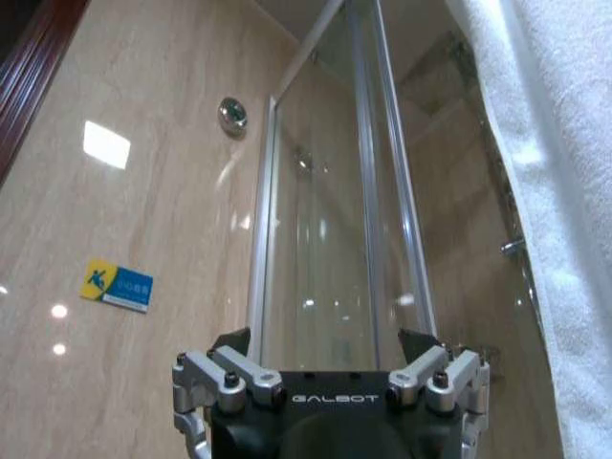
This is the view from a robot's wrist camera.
> Are the camera and the spot at pixel column 560, row 295 separated by more than 20 centimetres? Yes or no?
yes
> Please tell me the depth of the spot at pixel column 176, row 185 as seen from the camera. Roughly is fine. Don't use digits.
seventy-seven centimetres
> What's the distance from my viewpoint to the spot at pixel column 156, row 255? Roughly is fine. Don't use digits.
sixty-eight centimetres
